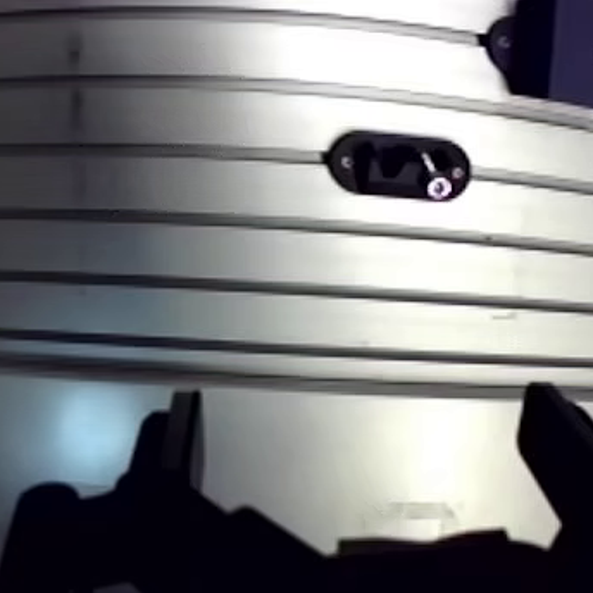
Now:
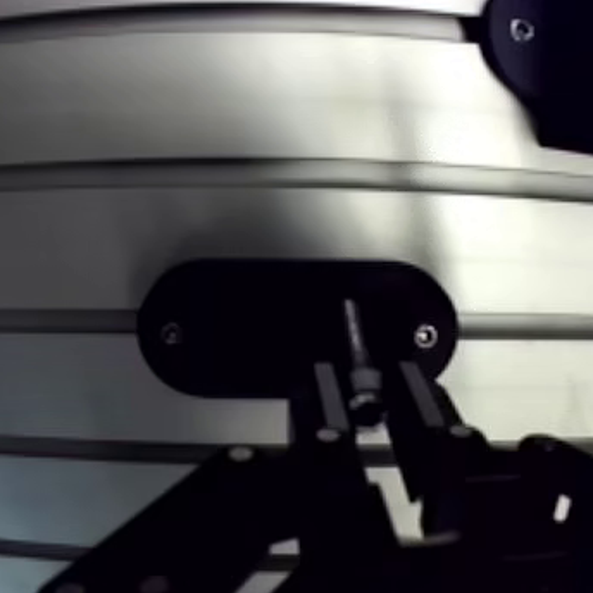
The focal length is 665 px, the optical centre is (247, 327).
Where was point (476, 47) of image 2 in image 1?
[484, 48]
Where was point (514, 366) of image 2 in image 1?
[496, 195]
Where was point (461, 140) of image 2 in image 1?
[474, 89]
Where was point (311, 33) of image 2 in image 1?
[413, 37]
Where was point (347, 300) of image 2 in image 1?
[424, 153]
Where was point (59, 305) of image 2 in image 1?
[289, 148]
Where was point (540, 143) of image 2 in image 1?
[510, 92]
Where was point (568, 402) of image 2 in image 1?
[522, 217]
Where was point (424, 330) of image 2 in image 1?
[457, 170]
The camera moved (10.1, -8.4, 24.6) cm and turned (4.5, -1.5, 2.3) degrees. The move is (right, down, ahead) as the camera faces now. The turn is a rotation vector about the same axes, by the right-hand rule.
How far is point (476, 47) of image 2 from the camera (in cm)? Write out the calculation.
Match in image 1: (484, 48)
Lens distortion: too large to triangulate
Estimated depth ≈ 18.9 cm
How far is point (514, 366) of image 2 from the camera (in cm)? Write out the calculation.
Match in image 1: (496, 195)
Lens distortion: too large to triangulate
Estimated depth ≈ 22.3 cm
